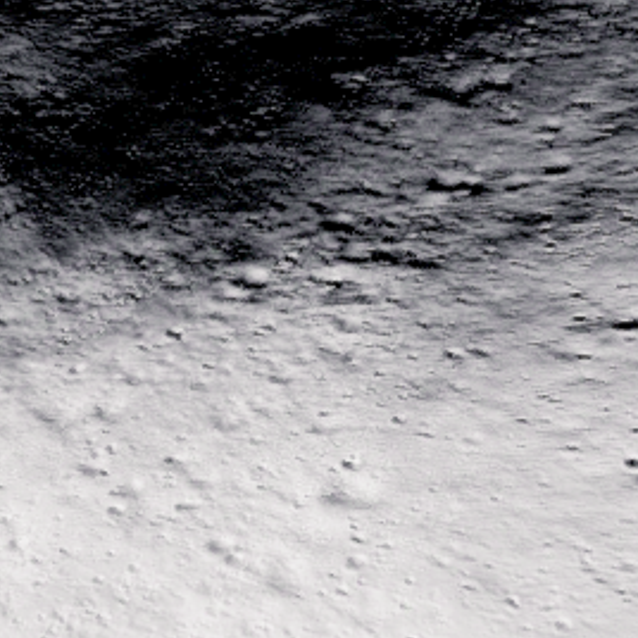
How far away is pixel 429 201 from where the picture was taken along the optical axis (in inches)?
1264

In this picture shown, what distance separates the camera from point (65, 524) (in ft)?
75.5

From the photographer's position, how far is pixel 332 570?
2024cm

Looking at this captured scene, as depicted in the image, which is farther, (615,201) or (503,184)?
(503,184)

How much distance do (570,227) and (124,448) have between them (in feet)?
56.9

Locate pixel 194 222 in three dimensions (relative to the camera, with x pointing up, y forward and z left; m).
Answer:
(4.68, 35.37, 6.00)

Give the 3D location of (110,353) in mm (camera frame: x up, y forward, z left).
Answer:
(-1245, 30212, 8414)

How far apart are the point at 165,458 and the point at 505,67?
23.7 m

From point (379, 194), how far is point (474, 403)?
1194cm

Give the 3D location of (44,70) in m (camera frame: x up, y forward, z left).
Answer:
(15.65, 44.14, 17.31)

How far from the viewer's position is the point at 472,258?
2926cm

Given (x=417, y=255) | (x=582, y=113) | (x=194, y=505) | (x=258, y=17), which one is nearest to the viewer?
(x=194, y=505)

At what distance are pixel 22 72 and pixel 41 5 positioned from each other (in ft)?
25.1

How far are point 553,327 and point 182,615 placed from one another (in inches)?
555

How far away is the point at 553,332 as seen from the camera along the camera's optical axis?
2565 cm

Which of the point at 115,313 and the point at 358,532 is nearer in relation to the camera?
the point at 358,532

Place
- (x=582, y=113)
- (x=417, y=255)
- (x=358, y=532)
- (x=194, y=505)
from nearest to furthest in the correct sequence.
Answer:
(x=358, y=532)
(x=194, y=505)
(x=417, y=255)
(x=582, y=113)

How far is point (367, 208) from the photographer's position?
32.9 metres

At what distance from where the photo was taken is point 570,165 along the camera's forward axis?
30.7 meters

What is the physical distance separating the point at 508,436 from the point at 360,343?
6506mm

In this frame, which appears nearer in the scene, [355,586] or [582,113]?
[355,586]

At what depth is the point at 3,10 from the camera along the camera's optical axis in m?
48.6

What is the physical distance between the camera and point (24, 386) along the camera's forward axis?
29.4m
